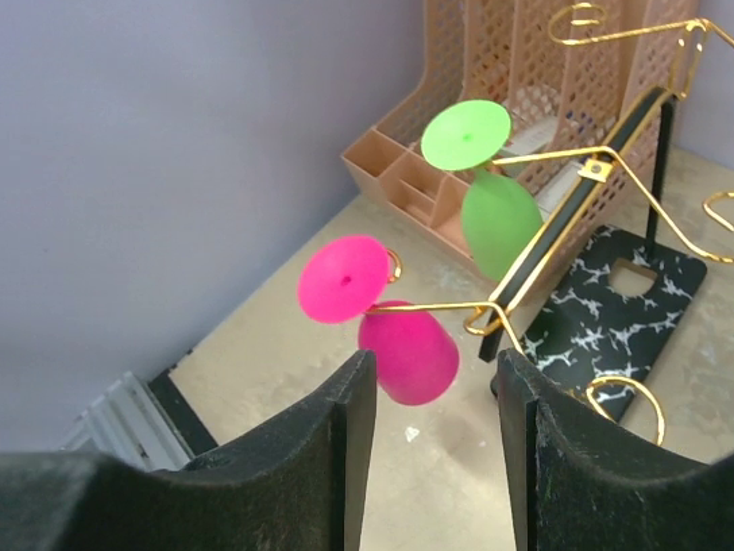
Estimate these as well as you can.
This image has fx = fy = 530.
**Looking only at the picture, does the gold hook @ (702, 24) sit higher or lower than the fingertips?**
higher

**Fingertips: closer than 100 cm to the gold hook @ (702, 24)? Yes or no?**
yes

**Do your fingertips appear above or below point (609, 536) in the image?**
above

